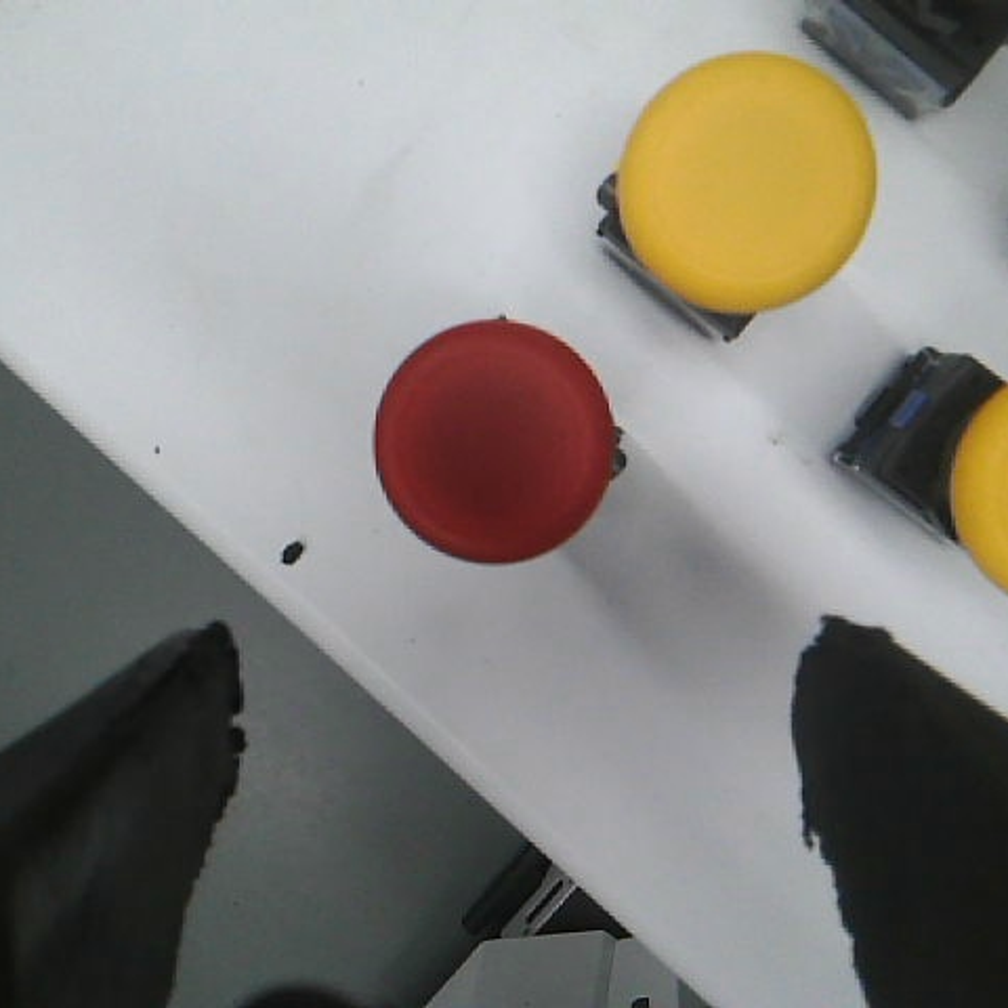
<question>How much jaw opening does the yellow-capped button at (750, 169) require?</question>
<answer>0.038 meters</answer>
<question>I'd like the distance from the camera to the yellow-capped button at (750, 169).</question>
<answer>0.154 meters</answer>
